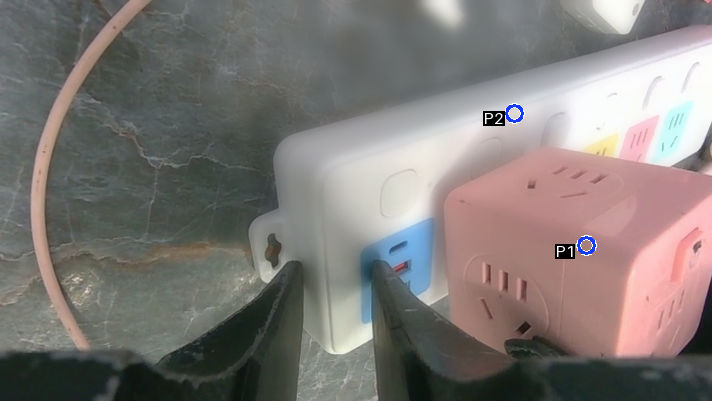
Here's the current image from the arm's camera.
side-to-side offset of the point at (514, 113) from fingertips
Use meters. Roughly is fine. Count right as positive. 0.06
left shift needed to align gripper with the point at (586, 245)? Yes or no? no
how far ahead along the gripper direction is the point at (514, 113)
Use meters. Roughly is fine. 0.05
